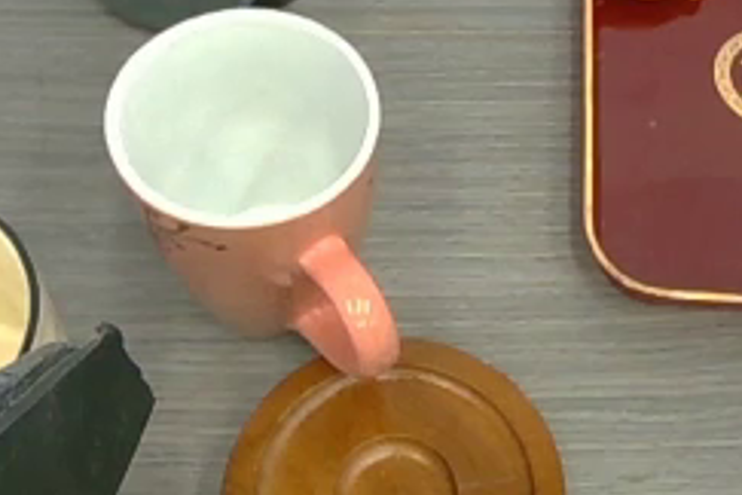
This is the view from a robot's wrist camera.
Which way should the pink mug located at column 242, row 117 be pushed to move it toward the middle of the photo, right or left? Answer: right
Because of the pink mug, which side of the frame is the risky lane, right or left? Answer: left
